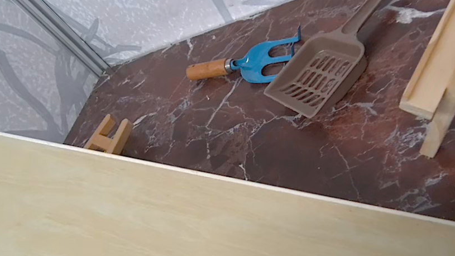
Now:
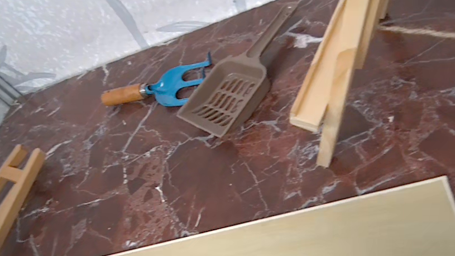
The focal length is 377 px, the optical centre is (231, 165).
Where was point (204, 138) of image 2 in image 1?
[291, 117]
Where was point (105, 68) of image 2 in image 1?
[189, 42]
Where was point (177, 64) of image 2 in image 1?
[263, 39]
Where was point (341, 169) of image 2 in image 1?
[449, 161]
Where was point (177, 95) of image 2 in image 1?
[263, 71]
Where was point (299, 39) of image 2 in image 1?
[403, 14]
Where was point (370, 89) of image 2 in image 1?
out of view
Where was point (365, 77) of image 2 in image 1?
out of view
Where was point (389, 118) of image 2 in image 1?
out of view
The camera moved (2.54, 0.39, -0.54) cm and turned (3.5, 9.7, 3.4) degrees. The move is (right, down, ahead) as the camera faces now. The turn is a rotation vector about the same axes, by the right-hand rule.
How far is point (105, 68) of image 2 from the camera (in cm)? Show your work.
Match in image 1: (189, 42)
Lens distortion: small, but non-square pixels can throw off triangulation
Depth ≈ 69.0 cm
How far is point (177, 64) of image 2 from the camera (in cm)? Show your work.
Match in image 1: (263, 39)
Lens distortion: small, but non-square pixels can throw off triangulation
Depth ≈ 57.5 cm
